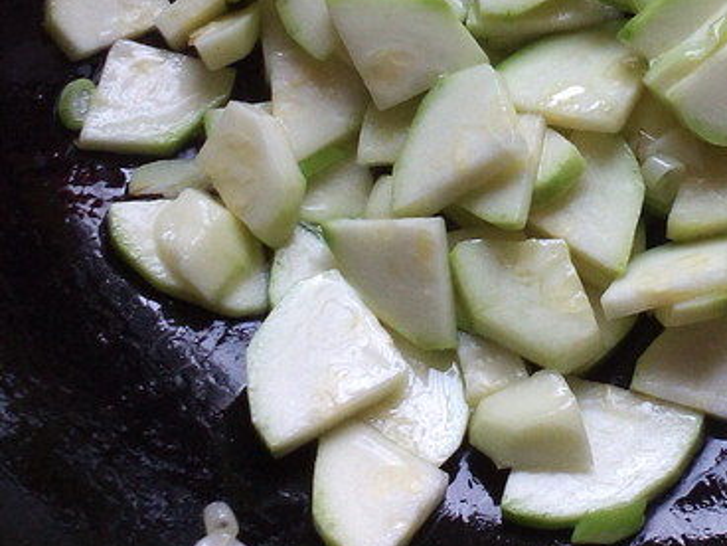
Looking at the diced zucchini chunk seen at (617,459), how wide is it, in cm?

Approximately 3.5 centimetres.

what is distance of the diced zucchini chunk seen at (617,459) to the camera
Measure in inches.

16.7 inches or so.

